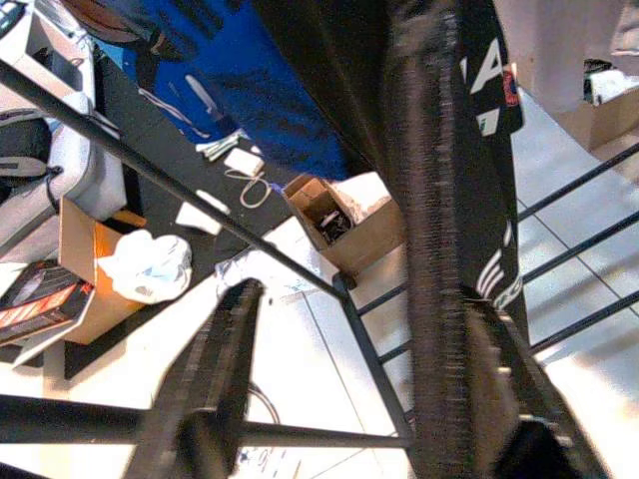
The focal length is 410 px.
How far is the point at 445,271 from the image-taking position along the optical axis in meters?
0.088

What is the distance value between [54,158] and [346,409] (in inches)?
46.74

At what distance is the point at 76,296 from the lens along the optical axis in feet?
3.710

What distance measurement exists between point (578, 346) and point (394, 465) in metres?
0.422

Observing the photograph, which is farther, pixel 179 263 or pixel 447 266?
pixel 179 263

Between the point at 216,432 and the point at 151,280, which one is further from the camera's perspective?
the point at 151,280

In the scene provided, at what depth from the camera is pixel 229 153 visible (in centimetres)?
143.0

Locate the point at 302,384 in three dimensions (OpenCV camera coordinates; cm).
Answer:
(-4.7, 36.2, 97.3)

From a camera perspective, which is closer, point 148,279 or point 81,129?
point 81,129

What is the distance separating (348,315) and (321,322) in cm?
18.1

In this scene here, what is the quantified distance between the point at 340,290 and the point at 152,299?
687 millimetres

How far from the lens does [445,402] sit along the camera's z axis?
80 millimetres

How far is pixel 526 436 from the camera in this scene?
0.221ft

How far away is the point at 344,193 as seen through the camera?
95.4 centimetres

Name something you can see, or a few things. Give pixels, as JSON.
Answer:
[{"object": "black T-shirt", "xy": [485, 190]}]

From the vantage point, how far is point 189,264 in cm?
127.6

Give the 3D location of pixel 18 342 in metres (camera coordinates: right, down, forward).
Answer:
(-0.860, 0.310, 1.145)

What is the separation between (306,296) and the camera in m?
1.064
